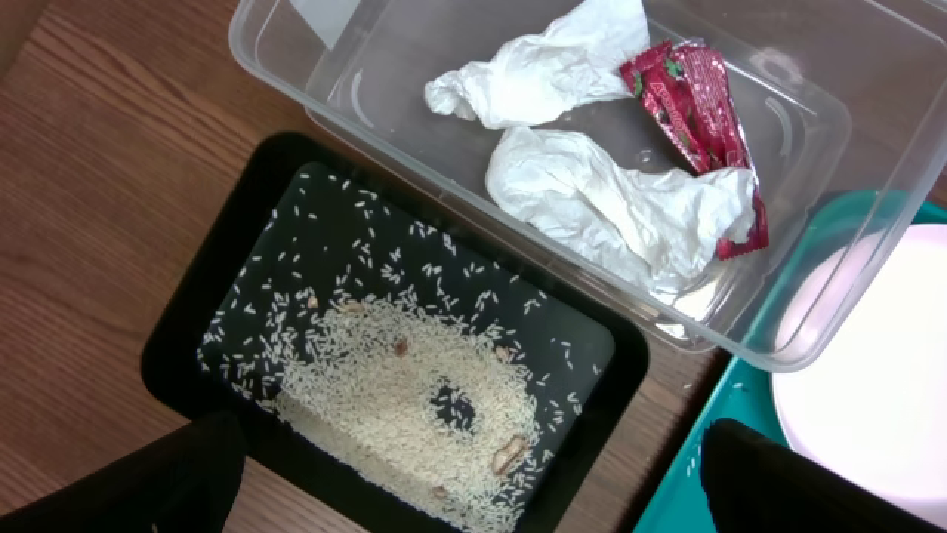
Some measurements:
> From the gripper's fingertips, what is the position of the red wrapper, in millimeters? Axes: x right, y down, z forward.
[118, -147, 186]
